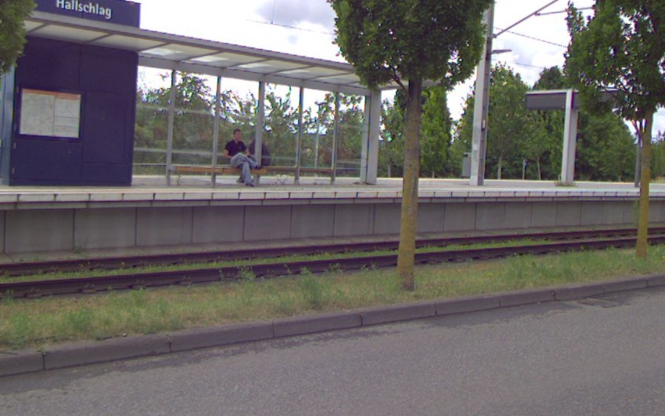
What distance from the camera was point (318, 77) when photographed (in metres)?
18.7

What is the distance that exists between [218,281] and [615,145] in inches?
2090

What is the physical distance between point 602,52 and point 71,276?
9269 mm

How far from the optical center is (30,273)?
375 inches

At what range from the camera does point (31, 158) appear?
13.5 meters

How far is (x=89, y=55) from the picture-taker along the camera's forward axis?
1418 centimetres

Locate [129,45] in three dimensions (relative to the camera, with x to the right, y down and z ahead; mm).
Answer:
(-4165, -3185, 14686)

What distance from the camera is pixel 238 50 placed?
49.7 feet

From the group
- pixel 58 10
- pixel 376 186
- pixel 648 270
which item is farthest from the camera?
pixel 376 186

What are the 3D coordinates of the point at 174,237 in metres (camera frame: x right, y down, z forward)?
(-2.96, 0.53, 13.63)

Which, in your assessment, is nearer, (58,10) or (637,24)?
(58,10)

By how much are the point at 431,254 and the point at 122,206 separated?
5.86 meters

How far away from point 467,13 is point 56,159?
28.3ft

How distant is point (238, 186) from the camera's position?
14.1 m

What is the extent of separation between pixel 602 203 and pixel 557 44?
1158 centimetres

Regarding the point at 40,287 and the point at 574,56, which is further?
the point at 574,56

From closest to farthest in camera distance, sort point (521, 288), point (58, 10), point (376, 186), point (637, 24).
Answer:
point (521, 288) → point (58, 10) → point (637, 24) → point (376, 186)

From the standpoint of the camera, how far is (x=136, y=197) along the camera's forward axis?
1280 cm

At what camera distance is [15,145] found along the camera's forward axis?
13.3 meters

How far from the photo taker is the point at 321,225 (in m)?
16.5

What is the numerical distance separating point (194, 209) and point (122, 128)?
230 centimetres

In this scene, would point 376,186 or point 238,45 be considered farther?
point 376,186

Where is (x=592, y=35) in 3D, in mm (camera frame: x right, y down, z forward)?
(4391, -2856, 13080)
